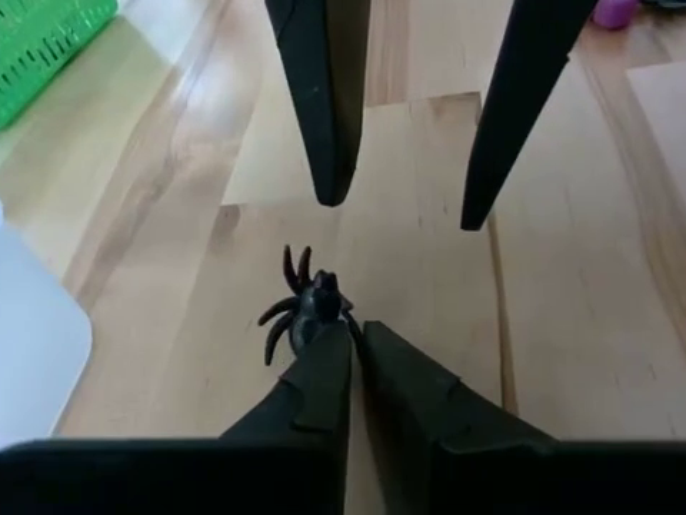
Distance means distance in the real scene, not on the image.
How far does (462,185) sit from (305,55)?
6.6 cm

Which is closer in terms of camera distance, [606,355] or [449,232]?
[606,355]

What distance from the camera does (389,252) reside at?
0.130m

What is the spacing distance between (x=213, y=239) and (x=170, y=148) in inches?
2.41

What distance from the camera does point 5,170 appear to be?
0.210m

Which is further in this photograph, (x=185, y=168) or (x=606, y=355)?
(x=185, y=168)

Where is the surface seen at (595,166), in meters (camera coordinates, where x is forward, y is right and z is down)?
(0.131, 0.069, -0.025)

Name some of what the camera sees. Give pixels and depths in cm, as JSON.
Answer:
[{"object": "black spider", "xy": [303, 303], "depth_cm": 11.5}]

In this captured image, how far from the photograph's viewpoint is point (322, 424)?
6.1 centimetres

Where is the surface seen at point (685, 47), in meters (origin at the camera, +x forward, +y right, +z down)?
(0.150, 0.106, -0.065)

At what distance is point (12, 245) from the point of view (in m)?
0.102

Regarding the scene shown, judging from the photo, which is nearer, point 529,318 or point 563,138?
point 529,318

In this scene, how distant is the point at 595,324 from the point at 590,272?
1.4cm

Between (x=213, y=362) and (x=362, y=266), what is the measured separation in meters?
0.048

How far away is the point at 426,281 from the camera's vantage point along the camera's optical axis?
122 millimetres

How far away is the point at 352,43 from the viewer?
0.341 feet

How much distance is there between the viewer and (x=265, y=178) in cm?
16.1

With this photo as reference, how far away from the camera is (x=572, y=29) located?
0.076 m
